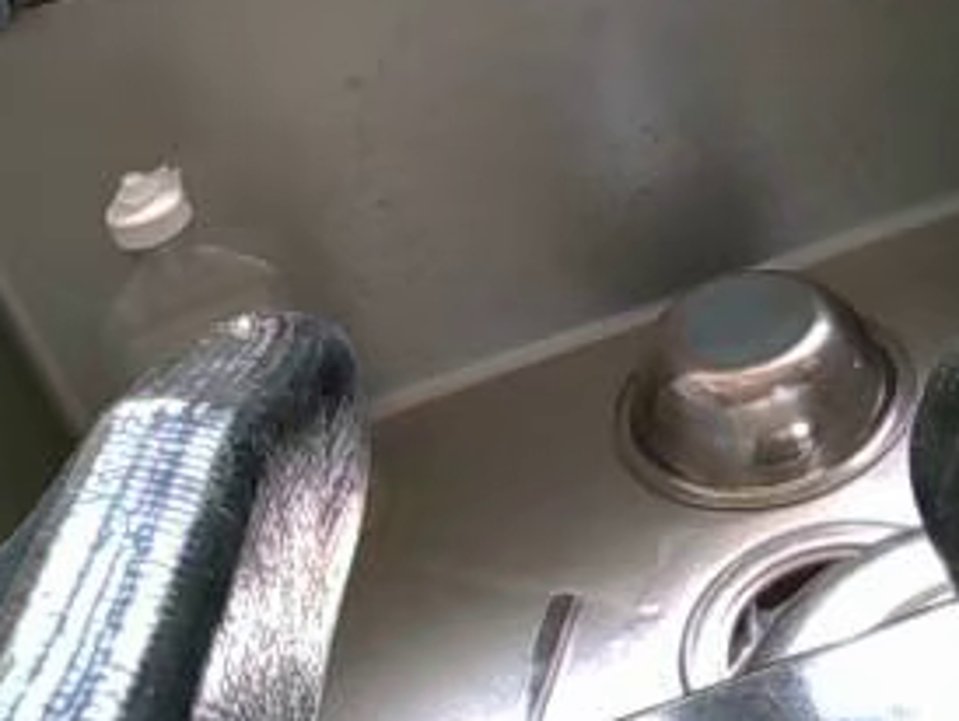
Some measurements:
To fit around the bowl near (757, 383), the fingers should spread 10.9 centimeters.
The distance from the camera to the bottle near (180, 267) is 50.3 centimeters.
